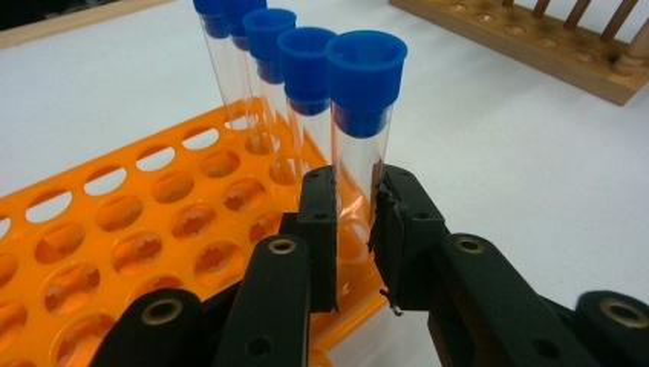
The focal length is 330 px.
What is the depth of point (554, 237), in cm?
18.0
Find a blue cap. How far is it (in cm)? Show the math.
Location: (300, 42)
Edges: (299, 110), (307, 27)
Size in pixels = sqrt((307 - 299)**2 + (110 - 27)**2) = 83 px
Actual size ~ 1.8 cm
Depth = focal length * actual size / size in pixels = 330 * 1.8 / 83 = 7.2 cm
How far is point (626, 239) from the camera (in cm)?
17.9
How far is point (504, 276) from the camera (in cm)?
6.2
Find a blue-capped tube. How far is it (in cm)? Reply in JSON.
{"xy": [366, 52], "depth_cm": 6.8}
